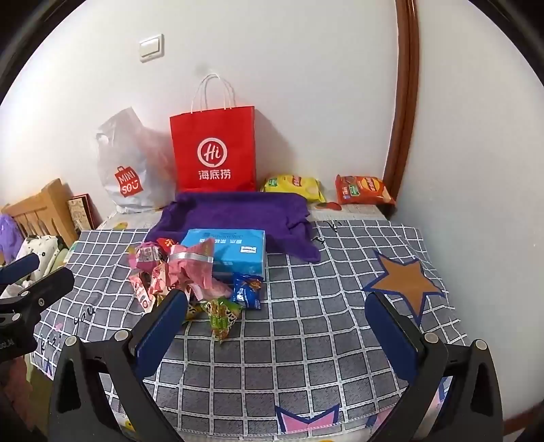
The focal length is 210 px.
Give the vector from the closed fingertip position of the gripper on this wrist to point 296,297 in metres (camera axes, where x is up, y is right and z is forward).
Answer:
(-0.074, 0.034, 0.210)

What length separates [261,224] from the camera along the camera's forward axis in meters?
0.504

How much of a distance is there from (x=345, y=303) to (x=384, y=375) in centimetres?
14.0

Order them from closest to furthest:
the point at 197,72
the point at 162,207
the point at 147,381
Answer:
1. the point at 147,381
2. the point at 197,72
3. the point at 162,207

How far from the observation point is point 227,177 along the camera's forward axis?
565 mm

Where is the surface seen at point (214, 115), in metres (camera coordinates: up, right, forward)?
(0.295, -0.156, 0.461)

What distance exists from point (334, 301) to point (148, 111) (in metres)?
0.735

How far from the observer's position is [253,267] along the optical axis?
1.118 feet

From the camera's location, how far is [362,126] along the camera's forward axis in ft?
1.901

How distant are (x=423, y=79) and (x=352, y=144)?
348mm

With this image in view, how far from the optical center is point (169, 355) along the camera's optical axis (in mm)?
235

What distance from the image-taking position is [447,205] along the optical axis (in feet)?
1.340

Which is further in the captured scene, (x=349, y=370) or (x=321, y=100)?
(x=321, y=100)

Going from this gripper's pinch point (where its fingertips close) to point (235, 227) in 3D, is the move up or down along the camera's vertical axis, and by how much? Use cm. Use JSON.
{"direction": "up", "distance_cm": 4.6}

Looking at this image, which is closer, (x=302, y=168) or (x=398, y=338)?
(x=398, y=338)

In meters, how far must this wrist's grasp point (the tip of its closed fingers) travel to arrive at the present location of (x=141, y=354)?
0.090

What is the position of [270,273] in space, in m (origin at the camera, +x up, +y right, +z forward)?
(-0.078, -0.010, 0.386)

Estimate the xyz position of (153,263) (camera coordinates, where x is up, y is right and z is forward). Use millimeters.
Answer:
(-57, -217, 325)

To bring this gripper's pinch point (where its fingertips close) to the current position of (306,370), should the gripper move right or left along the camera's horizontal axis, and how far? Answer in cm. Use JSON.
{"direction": "right", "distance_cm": 4.0}

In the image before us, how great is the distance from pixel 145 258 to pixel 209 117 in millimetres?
375

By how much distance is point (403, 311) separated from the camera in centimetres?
29.3

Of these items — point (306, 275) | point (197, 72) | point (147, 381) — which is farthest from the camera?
point (197, 72)

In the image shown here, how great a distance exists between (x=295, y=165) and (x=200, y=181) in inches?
12.01

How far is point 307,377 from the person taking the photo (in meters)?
0.226

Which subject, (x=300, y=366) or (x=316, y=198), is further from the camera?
(x=316, y=198)

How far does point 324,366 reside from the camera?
0.238 meters

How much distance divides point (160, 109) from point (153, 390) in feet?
2.327
